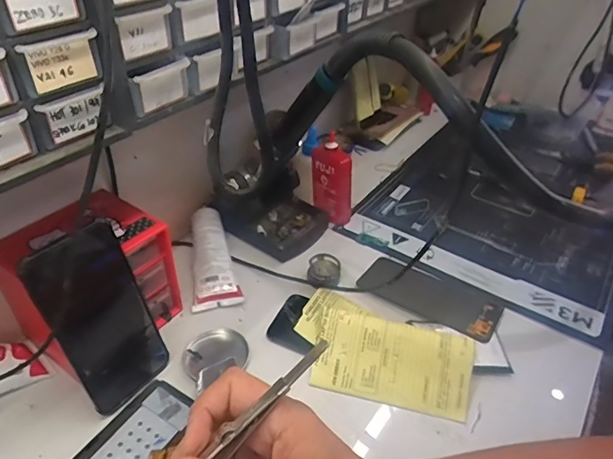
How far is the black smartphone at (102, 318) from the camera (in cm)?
40.0
